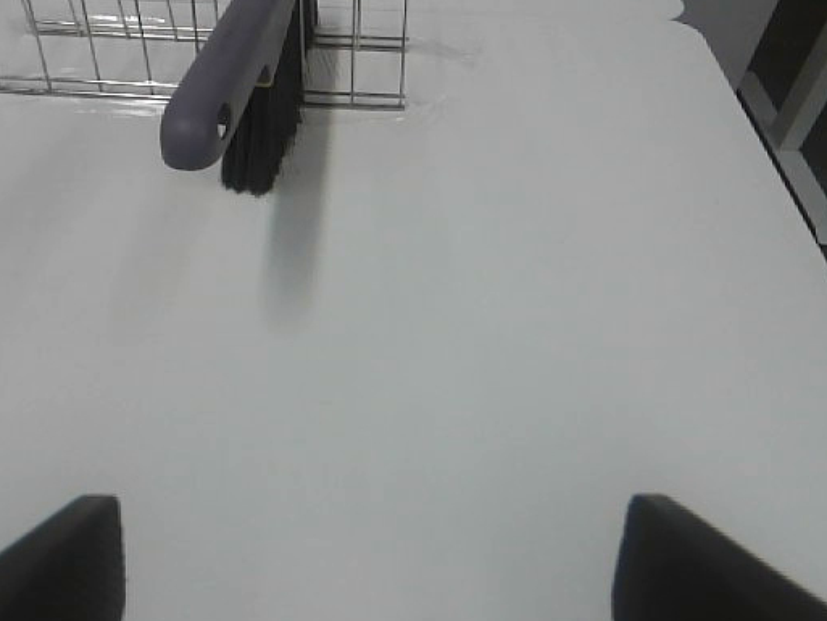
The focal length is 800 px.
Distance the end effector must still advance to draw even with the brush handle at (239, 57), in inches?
12.4 inches.
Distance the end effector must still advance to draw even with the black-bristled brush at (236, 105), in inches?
11.7 inches.
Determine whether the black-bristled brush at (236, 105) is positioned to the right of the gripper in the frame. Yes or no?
No.
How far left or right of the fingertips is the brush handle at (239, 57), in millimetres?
Left by 57 millimetres.
